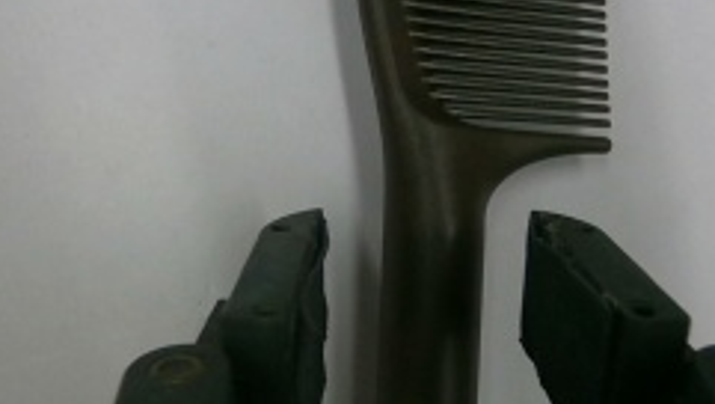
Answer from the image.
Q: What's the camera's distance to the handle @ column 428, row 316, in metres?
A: Close to 0.096 metres.
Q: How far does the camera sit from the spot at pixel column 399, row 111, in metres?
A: About 0.098 metres.
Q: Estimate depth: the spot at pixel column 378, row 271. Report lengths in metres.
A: Close to 0.125 metres.
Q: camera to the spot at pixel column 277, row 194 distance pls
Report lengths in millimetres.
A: The camera is 123 millimetres from the spot at pixel column 277, row 194.
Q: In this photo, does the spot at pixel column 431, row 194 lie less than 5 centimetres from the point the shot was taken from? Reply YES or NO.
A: NO.
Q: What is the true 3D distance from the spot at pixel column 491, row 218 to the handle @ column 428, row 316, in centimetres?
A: approx 3.8 centimetres
